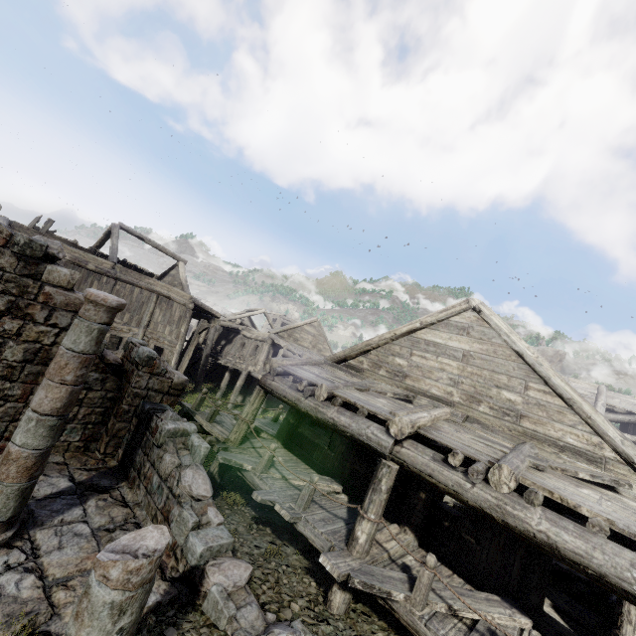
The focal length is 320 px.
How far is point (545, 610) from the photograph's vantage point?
21.0 feet

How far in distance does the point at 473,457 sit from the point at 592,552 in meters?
1.82

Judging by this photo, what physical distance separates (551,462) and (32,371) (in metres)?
10.7

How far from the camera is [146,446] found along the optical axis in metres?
7.39

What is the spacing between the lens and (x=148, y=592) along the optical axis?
8.98ft

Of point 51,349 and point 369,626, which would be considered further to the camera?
point 51,349

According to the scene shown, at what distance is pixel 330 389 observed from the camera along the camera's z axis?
7.95m

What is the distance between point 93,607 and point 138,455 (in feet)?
18.4

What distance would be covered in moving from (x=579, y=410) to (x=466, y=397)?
2247mm

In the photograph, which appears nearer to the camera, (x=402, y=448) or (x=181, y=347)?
(x=402, y=448)

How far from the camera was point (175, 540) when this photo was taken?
19.3ft

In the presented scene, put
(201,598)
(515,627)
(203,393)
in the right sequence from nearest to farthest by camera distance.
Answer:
(201,598)
(515,627)
(203,393)

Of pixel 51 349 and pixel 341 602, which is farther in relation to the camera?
pixel 51 349

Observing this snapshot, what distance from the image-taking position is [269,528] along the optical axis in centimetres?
840

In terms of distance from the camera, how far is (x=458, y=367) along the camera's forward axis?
27.9 feet

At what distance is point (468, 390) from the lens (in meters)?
8.17

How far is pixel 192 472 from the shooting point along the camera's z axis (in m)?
6.62

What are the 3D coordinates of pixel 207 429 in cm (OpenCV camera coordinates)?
(-334, 337, 959)

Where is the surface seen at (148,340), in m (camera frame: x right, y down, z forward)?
(-10.25, 1.35, 19.23)

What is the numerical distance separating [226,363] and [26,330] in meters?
17.9

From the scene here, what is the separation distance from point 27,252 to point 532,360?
1095 cm

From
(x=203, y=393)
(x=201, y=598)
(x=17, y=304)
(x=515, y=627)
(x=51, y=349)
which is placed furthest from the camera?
(x=203, y=393)

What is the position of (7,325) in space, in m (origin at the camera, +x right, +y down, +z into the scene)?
(-6.05, 0.15, 6.20)
